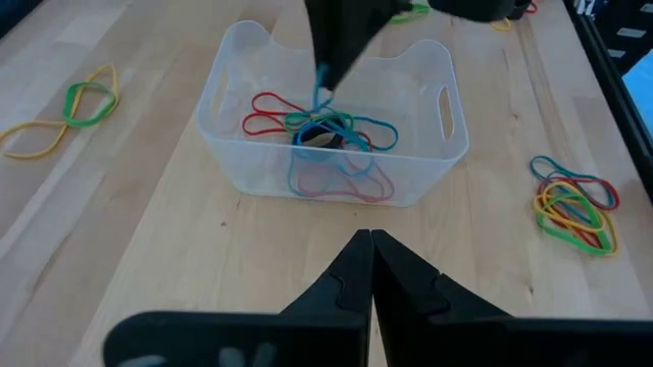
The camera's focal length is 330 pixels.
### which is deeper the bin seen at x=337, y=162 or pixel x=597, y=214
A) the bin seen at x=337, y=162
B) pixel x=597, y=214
B)

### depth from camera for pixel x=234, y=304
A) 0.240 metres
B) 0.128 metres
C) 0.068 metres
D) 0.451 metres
A)

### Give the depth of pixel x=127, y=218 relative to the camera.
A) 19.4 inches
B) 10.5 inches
B)

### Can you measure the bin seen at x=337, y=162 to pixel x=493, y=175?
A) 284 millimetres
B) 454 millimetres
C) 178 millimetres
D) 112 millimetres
C)

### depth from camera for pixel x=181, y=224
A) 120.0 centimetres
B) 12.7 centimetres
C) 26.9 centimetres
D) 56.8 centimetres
C)

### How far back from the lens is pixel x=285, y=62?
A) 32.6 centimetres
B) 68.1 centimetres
A)

